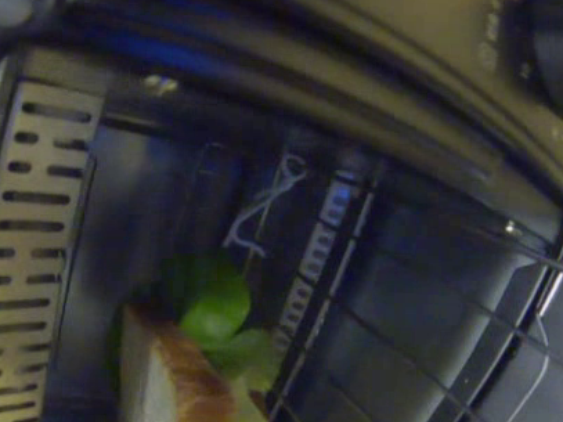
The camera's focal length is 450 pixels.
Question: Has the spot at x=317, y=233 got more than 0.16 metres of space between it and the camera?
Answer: Yes

